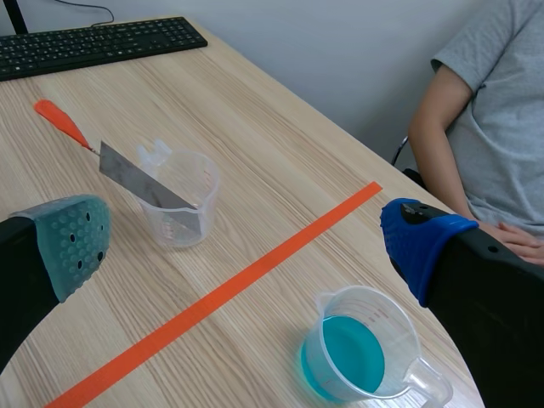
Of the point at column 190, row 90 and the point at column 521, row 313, the point at column 521, row 313 is higher.
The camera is 13.9 inches above the tabletop.
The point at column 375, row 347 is 1.3 inches above the tabletop.
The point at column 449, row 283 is 11.2 inches above the tabletop.
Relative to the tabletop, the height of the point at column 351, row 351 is 0.9 inches.
